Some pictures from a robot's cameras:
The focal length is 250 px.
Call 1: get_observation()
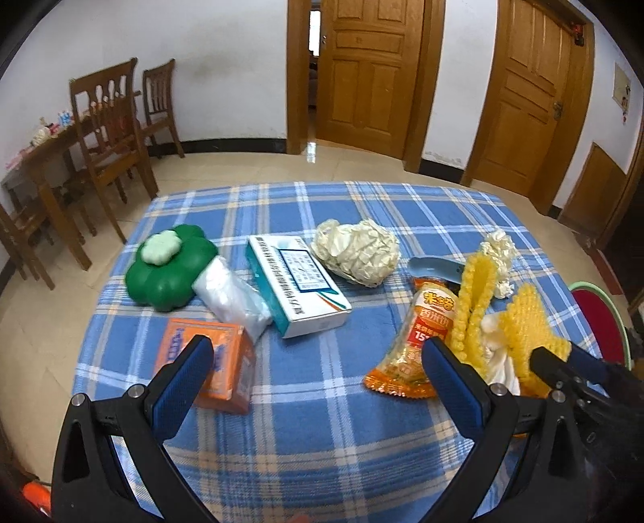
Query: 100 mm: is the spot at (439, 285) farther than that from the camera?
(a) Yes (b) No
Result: a
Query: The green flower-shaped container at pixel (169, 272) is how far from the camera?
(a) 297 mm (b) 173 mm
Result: b
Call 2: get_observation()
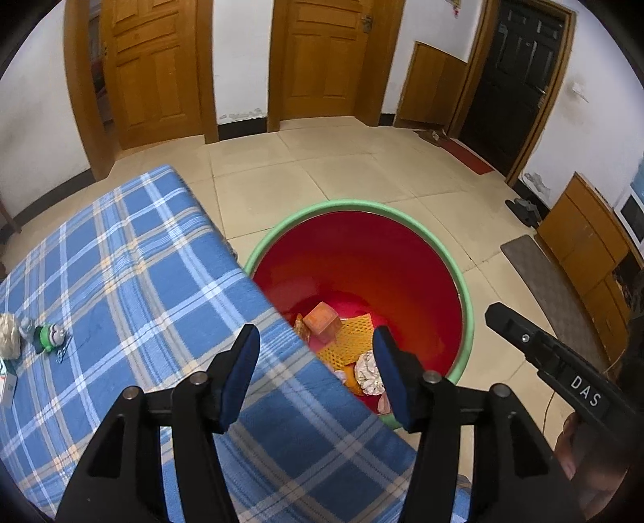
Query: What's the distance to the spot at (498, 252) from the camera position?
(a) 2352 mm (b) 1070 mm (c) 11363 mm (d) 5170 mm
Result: b
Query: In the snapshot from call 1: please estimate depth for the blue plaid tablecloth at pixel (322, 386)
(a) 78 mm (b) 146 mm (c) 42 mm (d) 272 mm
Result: b
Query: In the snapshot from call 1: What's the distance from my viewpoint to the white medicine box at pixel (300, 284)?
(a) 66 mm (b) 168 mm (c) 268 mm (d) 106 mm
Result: b
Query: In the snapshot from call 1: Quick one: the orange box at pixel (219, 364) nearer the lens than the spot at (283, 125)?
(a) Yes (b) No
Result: a
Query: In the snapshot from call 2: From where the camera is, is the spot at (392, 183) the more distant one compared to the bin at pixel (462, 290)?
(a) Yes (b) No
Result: a
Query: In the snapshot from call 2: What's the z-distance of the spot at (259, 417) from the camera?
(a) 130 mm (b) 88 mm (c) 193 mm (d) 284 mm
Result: a
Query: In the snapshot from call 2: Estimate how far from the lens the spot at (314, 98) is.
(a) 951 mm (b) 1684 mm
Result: b
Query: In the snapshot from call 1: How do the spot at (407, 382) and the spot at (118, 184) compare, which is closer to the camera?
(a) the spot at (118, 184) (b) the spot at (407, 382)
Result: b
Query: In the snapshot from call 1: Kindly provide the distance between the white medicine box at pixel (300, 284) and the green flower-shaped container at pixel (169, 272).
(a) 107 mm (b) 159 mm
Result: a
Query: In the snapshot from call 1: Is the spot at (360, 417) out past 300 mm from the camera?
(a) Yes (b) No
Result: b
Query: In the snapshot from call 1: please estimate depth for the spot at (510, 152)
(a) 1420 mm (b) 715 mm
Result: a
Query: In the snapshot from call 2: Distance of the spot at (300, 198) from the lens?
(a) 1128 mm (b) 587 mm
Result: a
